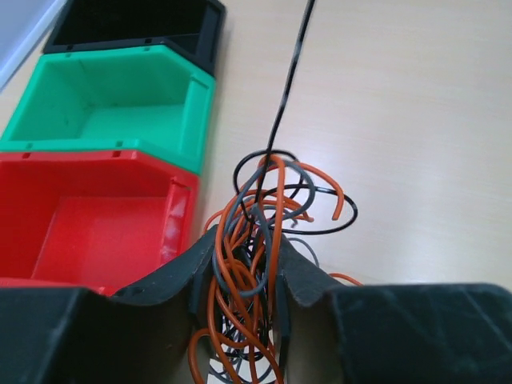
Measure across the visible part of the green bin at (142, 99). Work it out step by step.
True size ≈ 18.3 cm
Edges: (25, 92), (209, 113)
Apparent size = √((209 − 25)² + (113 − 92)²) = 185 px
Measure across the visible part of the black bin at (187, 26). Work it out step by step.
True size ≈ 18.0 cm
Edges: (59, 17), (219, 38)
Apparent size = √((219 − 59)² + (38 − 17)²) = 161 px
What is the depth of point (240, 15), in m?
0.43
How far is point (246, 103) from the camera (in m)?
0.36
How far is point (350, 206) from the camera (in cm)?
29.5
